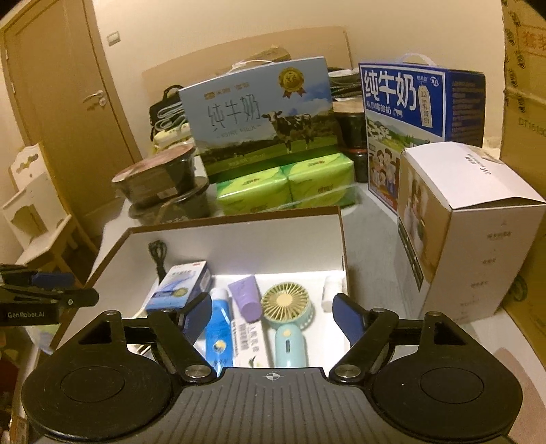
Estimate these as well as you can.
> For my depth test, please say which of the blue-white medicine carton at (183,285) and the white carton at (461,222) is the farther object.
I'd go with the blue-white medicine carton.
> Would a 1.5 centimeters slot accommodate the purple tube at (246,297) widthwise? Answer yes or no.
No.
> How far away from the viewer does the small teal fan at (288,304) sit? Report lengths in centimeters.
I'd estimate 31 centimeters.
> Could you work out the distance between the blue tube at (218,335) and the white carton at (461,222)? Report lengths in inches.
I get 12 inches.
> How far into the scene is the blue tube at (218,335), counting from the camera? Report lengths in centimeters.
32 centimeters from the camera.
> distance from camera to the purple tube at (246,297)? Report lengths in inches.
Maybe 13 inches.
